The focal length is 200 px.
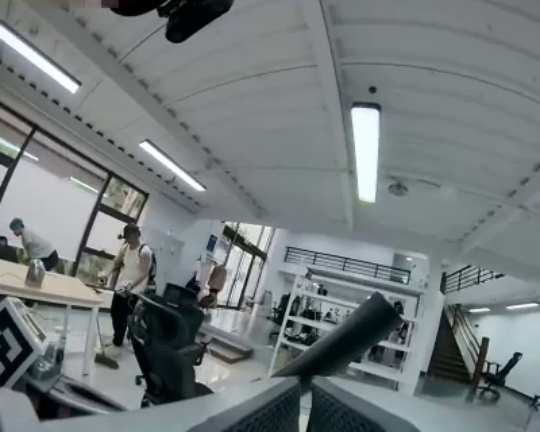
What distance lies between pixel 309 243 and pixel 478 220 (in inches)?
152.25

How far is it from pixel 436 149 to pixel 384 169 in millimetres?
645

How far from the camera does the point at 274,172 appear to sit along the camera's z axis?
10.026 feet

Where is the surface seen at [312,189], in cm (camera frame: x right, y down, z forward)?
(63.5, -41.5, 313.5)

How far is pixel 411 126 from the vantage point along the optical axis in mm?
1575

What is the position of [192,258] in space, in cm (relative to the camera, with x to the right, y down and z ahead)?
(-208.6, 105.3, 532.0)

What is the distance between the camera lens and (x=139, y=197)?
14.457ft

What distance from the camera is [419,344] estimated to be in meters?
2.074

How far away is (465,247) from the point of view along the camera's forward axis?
7.667 feet

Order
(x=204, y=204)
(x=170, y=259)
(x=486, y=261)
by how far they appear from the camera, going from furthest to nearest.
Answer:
(x=204, y=204), (x=170, y=259), (x=486, y=261)

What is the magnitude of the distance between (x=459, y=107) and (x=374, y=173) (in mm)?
912

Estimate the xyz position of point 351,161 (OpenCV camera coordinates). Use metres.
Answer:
(0.850, -0.618, 2.132)

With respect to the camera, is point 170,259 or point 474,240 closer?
point 474,240

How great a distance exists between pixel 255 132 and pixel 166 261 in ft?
11.204

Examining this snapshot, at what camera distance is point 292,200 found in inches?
144.29

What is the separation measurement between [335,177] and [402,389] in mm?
3260

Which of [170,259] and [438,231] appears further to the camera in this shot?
[170,259]

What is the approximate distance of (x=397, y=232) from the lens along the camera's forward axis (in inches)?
125.70

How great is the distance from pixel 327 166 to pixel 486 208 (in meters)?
2.126

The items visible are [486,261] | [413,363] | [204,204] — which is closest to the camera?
[413,363]

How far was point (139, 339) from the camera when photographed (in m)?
0.649

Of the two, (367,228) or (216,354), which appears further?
(367,228)

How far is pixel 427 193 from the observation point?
216.2 cm
